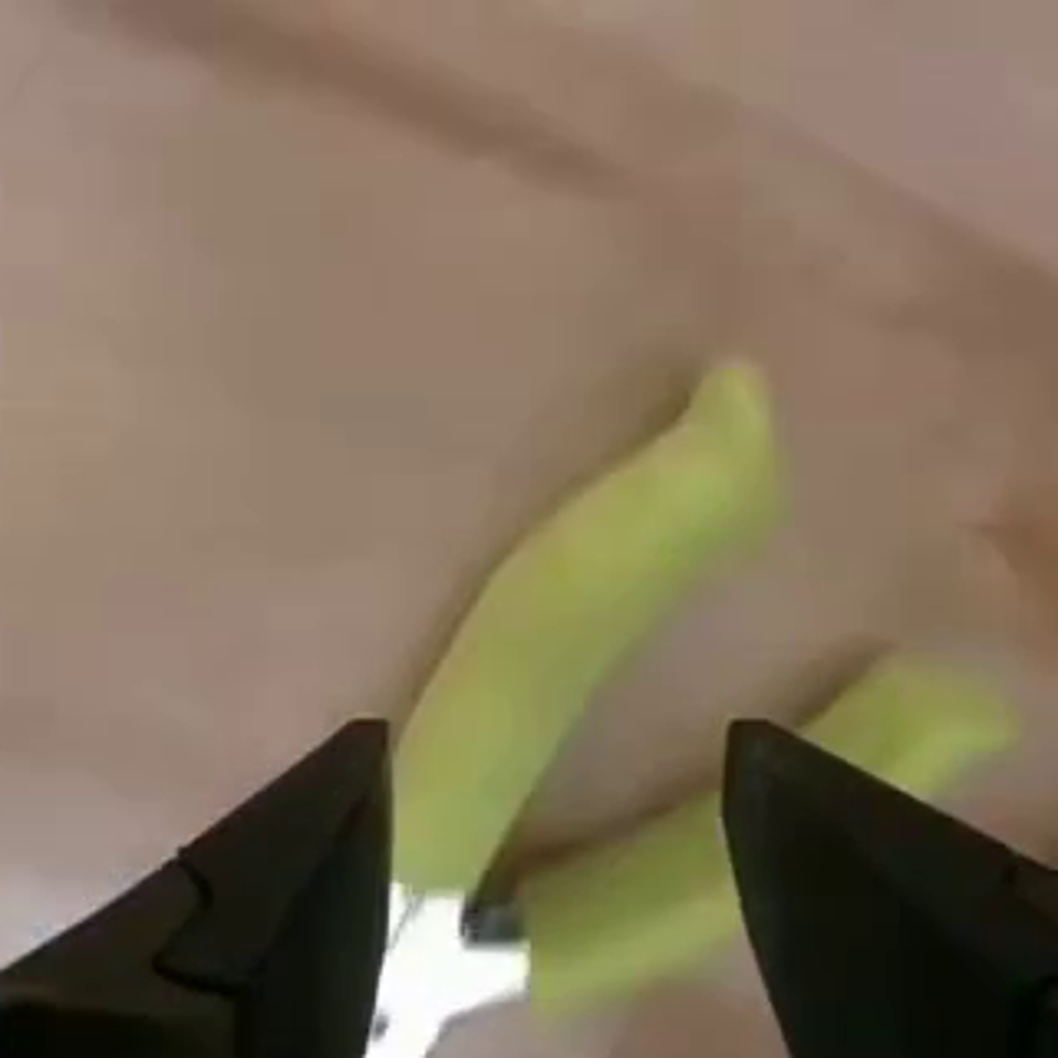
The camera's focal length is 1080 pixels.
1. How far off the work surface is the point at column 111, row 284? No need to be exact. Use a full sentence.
Relative to the work surface, the height of the point at column 111, row 284 is 0 millimeters.
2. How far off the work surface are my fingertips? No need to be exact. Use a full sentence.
The fingertips are 30 millimeters off the work surface.
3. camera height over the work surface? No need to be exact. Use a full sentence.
The lens's height over the work surface is 120 millimeters.
